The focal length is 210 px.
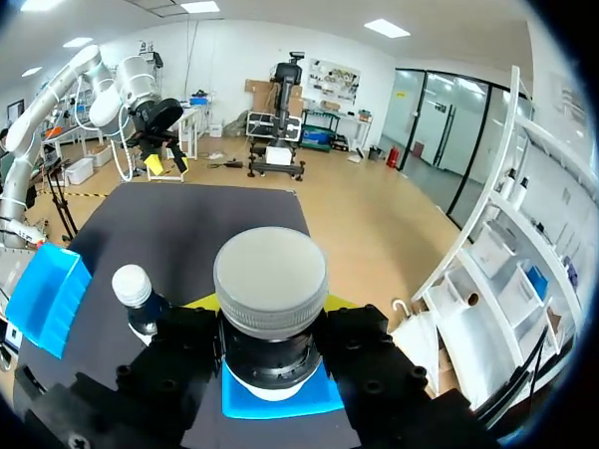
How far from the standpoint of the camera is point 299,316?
0.070 m

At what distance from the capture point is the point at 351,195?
8.642 feet

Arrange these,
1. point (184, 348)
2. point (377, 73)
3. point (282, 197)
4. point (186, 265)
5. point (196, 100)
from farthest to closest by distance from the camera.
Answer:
point (377, 73) > point (196, 100) > point (282, 197) > point (186, 265) > point (184, 348)

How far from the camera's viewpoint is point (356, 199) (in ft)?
8.482

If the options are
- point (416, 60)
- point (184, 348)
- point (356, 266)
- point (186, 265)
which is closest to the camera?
point (184, 348)

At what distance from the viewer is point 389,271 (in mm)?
1671

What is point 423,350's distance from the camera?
95.0 centimetres

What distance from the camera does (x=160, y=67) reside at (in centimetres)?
252.2

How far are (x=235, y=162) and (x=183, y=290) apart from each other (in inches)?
101.47

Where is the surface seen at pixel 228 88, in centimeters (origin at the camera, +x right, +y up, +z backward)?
(-131.9, 264.7, -328.9)

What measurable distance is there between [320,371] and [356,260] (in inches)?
59.35

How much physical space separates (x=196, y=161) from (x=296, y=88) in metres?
2.070

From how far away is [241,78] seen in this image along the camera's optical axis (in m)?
3.226

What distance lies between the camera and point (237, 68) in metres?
3.080

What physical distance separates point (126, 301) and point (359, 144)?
16.026ft

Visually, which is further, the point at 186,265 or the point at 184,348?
the point at 186,265

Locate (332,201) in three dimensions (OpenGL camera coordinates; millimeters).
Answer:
(383, 264, -2425)

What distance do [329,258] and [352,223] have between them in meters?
0.617

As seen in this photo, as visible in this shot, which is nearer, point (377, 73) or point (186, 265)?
point (186, 265)

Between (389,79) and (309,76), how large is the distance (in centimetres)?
189.9

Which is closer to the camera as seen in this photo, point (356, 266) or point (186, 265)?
point (186, 265)

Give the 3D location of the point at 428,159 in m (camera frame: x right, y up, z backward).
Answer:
(2.410, 1.157, -3.252)

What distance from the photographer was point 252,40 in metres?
2.778
